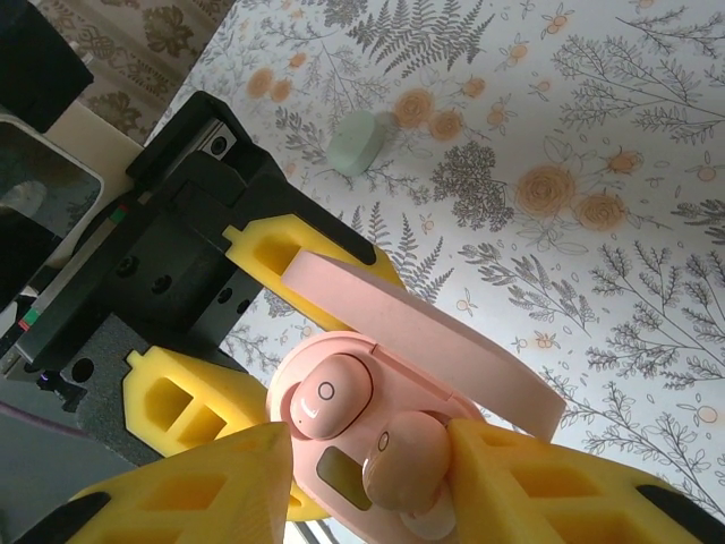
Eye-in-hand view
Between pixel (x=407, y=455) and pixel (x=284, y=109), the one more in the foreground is pixel (x=407, y=455).
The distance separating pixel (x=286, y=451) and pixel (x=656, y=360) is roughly 26.7 cm.
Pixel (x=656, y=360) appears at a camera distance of 26.9 cm.
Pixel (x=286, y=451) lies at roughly 8.8 cm from the camera.
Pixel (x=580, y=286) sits 30.0 cm from the camera.
